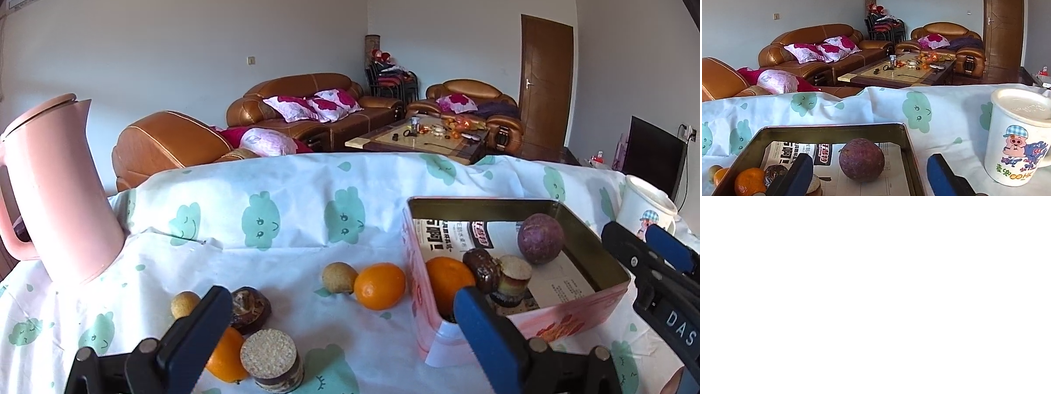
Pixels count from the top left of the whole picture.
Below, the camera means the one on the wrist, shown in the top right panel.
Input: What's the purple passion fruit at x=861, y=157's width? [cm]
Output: About 5 cm
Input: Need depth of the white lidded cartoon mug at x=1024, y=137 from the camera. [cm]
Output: About 16 cm
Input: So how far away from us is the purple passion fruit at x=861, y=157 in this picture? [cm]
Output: About 21 cm
